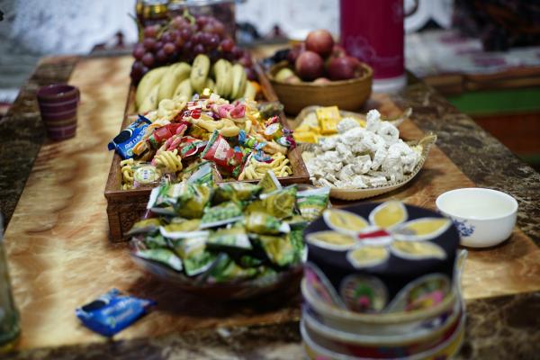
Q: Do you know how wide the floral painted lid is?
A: Roughly 0.18 m
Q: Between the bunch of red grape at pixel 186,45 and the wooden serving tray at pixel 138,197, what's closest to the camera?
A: The wooden serving tray
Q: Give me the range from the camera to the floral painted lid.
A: Roughly 1.25 m
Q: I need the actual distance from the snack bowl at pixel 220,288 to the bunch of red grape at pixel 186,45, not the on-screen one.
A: Roughly 1.02 m
